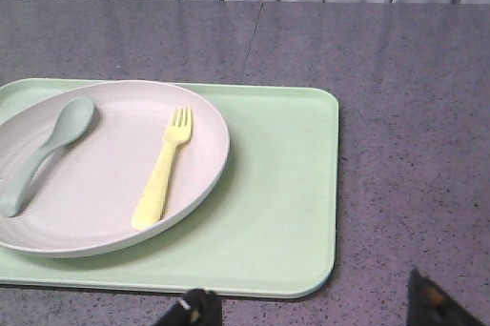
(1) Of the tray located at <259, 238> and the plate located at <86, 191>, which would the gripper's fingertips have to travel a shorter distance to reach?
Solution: tray
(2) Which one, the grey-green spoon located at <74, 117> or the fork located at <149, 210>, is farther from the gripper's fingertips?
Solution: grey-green spoon
